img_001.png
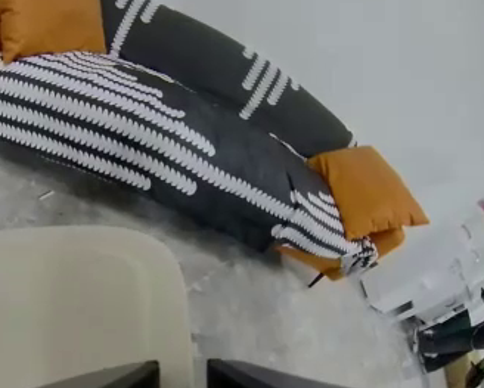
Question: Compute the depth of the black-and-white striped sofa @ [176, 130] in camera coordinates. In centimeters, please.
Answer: roughly 58.3 centimeters

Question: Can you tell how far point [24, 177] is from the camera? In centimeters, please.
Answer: roughly 55.7 centimeters

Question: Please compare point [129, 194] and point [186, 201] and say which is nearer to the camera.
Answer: point [186, 201]

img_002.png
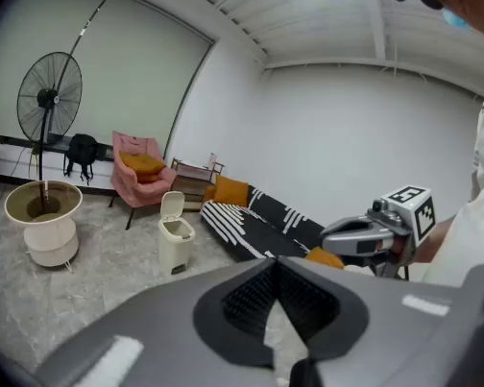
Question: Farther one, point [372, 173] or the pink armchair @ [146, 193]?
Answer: the pink armchair @ [146, 193]

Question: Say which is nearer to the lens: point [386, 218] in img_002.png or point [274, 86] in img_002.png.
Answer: point [386, 218] in img_002.png

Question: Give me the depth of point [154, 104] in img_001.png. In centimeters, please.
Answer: roughly 59.6 centimeters

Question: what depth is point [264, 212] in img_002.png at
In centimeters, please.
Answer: roughly 186.2 centimeters

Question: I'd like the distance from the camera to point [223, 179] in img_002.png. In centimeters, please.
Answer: roughly 191.2 centimeters

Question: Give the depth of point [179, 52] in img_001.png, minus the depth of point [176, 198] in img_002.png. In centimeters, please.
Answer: -22.0 centimeters

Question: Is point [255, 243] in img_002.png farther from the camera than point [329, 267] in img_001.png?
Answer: yes

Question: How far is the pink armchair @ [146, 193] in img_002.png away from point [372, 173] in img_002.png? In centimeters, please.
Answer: roughly 228.7 centimeters

